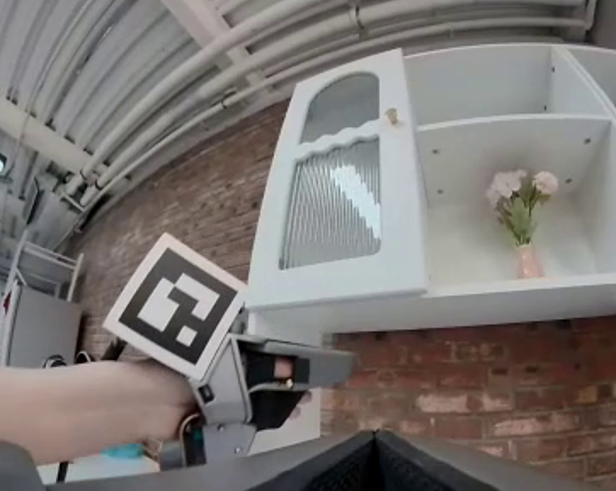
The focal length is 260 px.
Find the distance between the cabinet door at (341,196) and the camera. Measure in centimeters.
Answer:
about 44.6 cm
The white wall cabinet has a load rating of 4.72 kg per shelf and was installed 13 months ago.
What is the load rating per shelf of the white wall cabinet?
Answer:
The white wall cabinet is rated for 4.72 kg per shelf.
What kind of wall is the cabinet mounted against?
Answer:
The cabinet is against a brick wall.
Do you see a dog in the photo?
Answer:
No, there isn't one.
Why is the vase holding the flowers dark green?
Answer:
The vase isn't dark green; it's pink.
